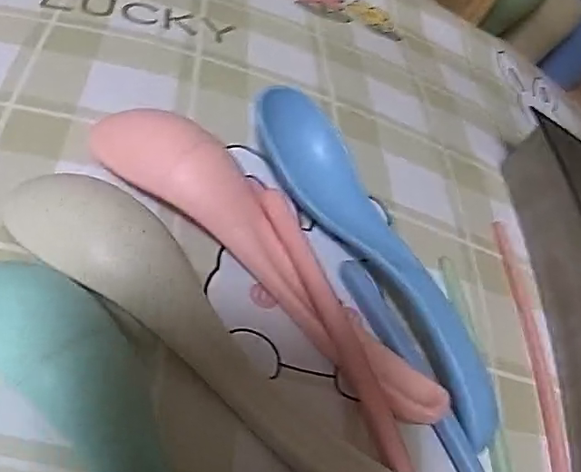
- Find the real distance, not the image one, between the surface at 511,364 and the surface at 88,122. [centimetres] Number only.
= 18.7
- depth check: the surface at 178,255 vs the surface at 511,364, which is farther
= surface at 511,364
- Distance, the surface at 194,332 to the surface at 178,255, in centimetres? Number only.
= 2.3
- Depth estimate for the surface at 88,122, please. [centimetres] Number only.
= 18.8
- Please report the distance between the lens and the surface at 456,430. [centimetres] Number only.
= 16.9
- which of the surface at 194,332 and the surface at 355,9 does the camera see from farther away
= surface at 355,9
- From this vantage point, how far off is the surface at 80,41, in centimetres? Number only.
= 21.6
